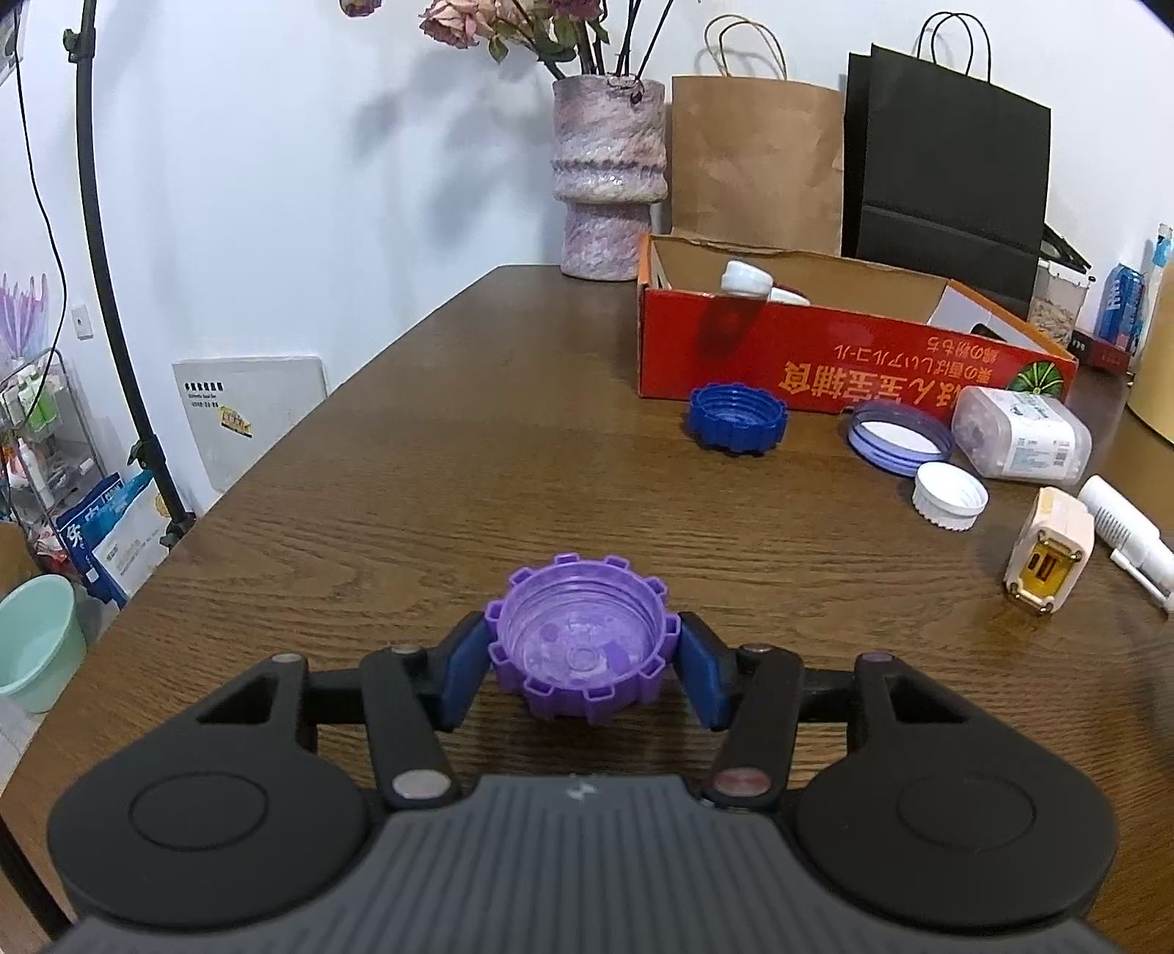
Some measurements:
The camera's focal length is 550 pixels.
the purple gear-edged lid near <585, 634>_width (cm): 4.8
